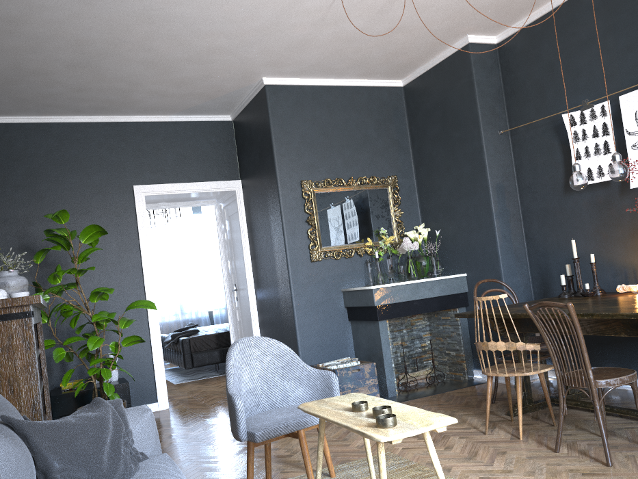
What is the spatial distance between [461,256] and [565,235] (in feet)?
3.36

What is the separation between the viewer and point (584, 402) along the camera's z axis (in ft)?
12.9

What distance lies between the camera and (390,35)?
5022 mm

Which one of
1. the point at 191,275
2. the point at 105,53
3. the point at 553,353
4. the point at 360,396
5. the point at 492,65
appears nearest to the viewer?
the point at 360,396

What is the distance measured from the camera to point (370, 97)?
6109 mm

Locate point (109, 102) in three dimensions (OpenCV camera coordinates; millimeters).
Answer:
(-1983, -1292, 5780)

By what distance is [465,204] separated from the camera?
5.51 meters

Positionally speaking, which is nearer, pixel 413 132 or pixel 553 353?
pixel 553 353

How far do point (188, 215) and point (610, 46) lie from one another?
26.2 ft

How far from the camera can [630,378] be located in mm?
3025

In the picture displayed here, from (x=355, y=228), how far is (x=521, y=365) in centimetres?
239

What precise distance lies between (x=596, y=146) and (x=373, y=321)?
89.2 inches

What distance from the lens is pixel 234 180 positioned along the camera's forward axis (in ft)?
21.8

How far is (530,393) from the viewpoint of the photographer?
4.14 meters

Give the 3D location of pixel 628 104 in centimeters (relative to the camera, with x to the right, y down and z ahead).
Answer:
(211, -92, 414)

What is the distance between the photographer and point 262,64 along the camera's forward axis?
17.4 ft

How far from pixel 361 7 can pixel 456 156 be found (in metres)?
1.74

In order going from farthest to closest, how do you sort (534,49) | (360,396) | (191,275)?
(191,275), (534,49), (360,396)

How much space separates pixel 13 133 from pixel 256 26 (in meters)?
2.83

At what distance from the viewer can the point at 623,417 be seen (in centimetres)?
371

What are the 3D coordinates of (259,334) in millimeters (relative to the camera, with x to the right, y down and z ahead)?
(-640, 1027, 6505)

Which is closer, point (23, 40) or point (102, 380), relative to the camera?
point (23, 40)
